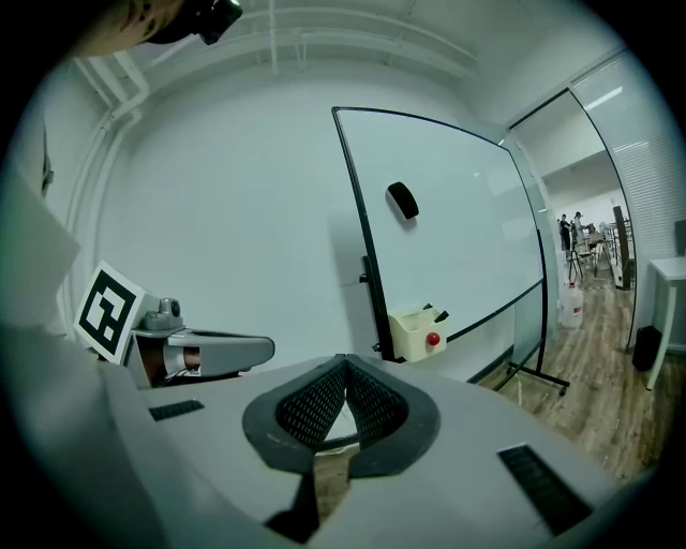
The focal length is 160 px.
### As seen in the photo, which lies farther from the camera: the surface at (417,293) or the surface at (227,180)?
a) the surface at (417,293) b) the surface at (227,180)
b

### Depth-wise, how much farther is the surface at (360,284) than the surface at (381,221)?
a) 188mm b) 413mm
b

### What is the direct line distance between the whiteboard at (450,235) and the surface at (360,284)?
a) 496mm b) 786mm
a

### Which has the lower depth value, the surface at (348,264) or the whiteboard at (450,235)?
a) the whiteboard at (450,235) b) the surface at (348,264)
a

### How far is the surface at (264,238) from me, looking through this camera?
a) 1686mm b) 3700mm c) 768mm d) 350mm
c

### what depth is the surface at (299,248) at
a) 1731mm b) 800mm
b

